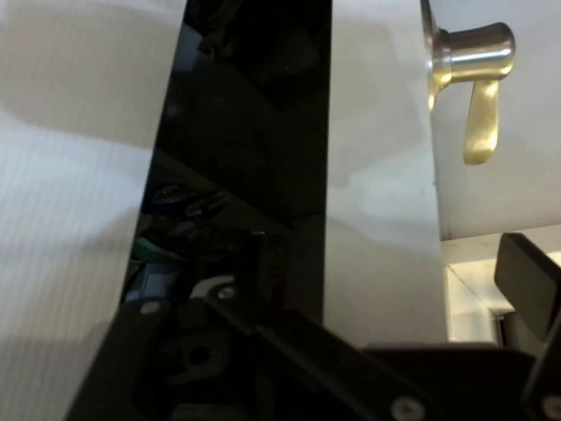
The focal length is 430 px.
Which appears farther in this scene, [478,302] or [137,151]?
[478,302]

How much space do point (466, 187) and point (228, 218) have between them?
0.401 m

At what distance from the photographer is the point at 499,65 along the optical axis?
0.214 meters

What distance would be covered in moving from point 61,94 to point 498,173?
2.058 ft

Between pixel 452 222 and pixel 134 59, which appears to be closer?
pixel 134 59

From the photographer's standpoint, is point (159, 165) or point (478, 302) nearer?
point (159, 165)

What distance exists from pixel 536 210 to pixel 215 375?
0.643 meters

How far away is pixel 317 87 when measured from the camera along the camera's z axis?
0.968 metres

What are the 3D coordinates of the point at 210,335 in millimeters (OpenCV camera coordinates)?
(-18, 31, 108)

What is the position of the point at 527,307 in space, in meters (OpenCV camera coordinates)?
(0.081, 0.032, 0.136)

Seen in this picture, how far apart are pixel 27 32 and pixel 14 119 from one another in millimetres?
33

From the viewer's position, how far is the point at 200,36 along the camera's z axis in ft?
2.642

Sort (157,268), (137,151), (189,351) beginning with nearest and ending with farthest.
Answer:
(189,351) < (137,151) < (157,268)

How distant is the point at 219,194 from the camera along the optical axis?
0.712m

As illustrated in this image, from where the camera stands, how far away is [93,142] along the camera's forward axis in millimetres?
164

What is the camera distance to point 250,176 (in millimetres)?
996

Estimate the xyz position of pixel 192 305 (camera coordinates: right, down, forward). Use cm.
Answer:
(-2.4, 2.6, 11.8)

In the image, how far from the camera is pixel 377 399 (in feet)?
0.231

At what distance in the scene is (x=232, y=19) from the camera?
2.379 feet

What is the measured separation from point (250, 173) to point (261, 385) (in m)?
0.906

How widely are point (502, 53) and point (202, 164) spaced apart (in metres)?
0.533

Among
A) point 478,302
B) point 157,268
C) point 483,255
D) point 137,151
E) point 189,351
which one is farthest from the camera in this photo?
point 157,268

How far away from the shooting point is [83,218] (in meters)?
0.157
